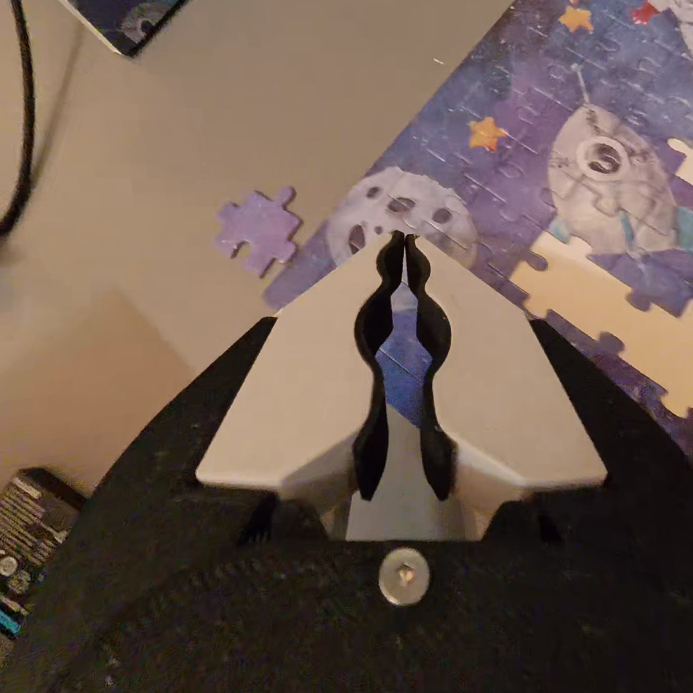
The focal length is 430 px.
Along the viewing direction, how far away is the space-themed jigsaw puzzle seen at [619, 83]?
In camera coordinates, the space-themed jigsaw puzzle seen at [619, 83] has a depth of 16.1 cm.
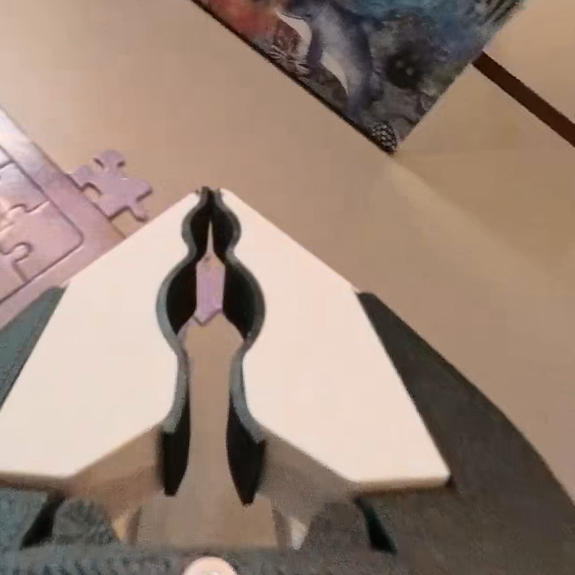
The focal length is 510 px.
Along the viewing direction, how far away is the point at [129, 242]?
In camera coordinates, the point at [129, 242] has a depth of 10.3 cm.
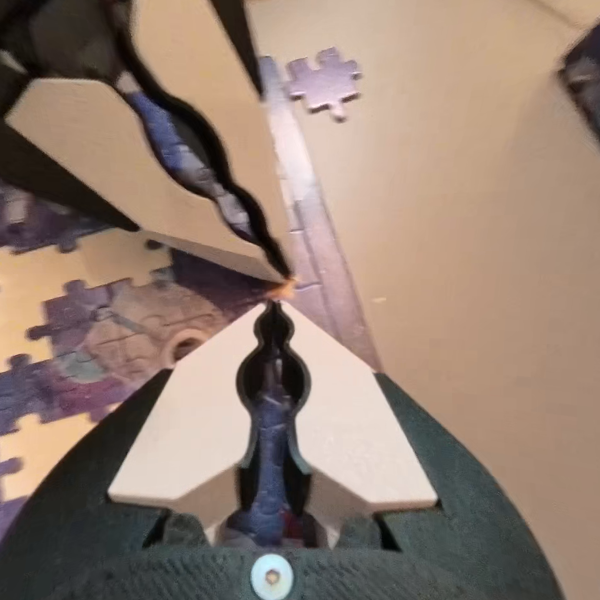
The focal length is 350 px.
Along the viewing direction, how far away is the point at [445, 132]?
In camera coordinates, the point at [445, 132] has a depth of 18.7 cm.
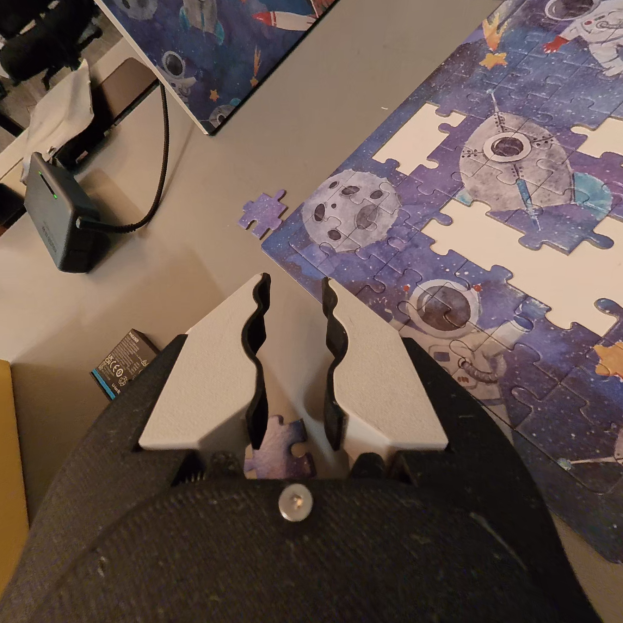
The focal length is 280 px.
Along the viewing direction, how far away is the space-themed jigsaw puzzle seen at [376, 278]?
In camera coordinates, the space-themed jigsaw puzzle seen at [376, 278] has a depth of 16.3 cm.
